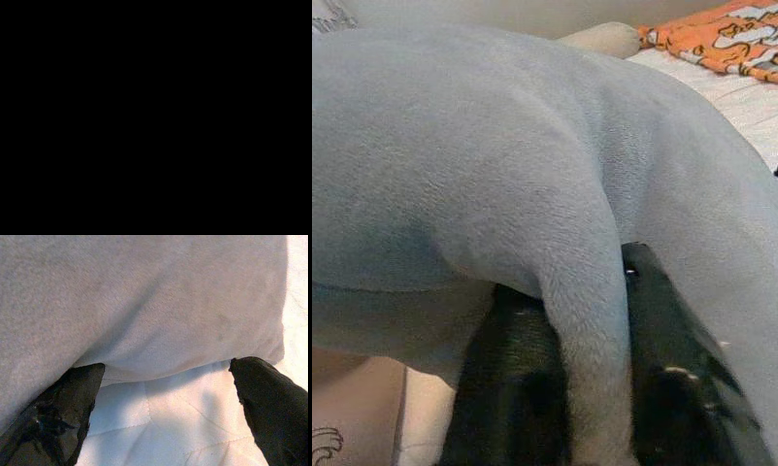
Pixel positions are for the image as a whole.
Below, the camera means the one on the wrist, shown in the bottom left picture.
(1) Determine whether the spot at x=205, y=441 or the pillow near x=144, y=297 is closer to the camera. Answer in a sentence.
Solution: Weighing the spot at x=205, y=441 against the pillow near x=144, y=297 for camera distance, the nearer is the pillow near x=144, y=297.
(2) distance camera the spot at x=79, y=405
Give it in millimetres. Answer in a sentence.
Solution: The spot at x=79, y=405 has a depth from the camera of 71 millimetres.
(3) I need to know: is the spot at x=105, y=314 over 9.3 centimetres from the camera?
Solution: nope
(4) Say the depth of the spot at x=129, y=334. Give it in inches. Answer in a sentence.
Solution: The spot at x=129, y=334 appears at a camera distance of 3.3 inches.
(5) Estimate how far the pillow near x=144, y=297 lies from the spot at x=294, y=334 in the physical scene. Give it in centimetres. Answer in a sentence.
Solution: The actual distance between the spot at x=294, y=334 and the pillow near x=144, y=297 is close to 21.3 centimetres.
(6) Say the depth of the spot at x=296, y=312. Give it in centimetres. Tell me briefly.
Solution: The spot at x=296, y=312 sits 23.0 centimetres from the camera.
